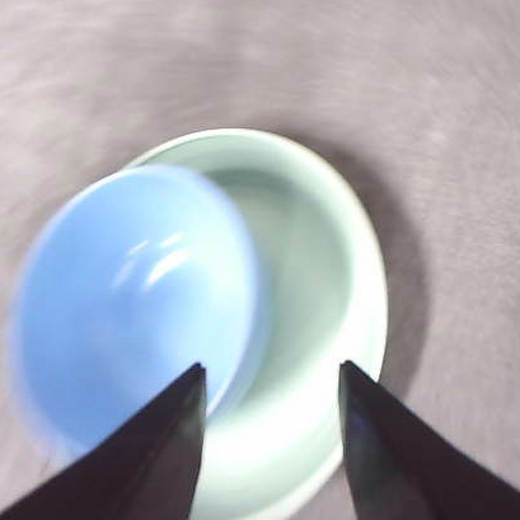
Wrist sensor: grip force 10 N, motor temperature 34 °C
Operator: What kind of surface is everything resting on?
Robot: It's a plain, greyish surface with a slightly mottled look.
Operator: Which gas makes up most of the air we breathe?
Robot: Nitrogen
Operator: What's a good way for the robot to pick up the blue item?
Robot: Grip its rim gently and lift slowly.
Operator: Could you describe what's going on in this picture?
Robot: A blue bowl sits over one side of a pale green dish, seen from above. The dark tips of a gripper reach in from the bottom edge, and the picture is a little blurry.
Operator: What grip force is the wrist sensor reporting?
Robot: 10 N
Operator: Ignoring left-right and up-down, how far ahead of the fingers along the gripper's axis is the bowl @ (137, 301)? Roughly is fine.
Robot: 0.17 m
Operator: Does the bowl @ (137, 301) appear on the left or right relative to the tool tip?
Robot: left
